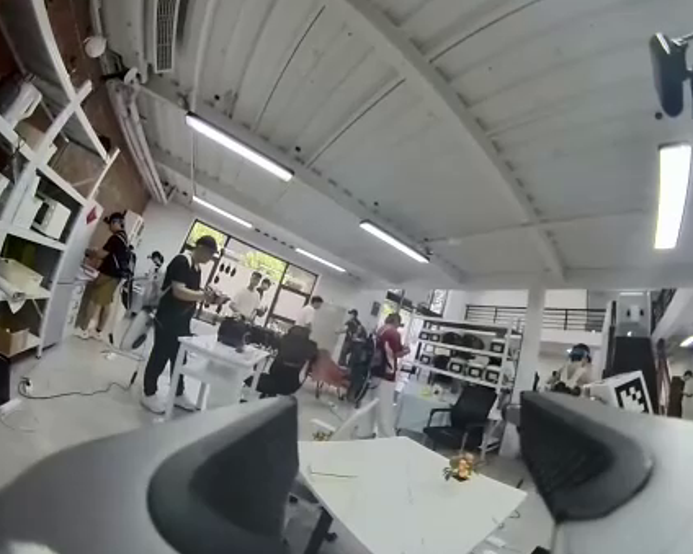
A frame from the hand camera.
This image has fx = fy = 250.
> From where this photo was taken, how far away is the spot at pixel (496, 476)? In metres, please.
Around 1.969 m.
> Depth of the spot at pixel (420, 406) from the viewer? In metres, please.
It's about 2.811 m away.
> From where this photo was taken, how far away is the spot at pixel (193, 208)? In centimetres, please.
Depth: 561.1 cm.
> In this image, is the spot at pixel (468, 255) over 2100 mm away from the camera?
Yep.
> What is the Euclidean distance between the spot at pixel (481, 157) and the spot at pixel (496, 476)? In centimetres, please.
Somewhere around 334.9 cm.
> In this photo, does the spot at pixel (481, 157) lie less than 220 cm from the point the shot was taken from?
Yep.
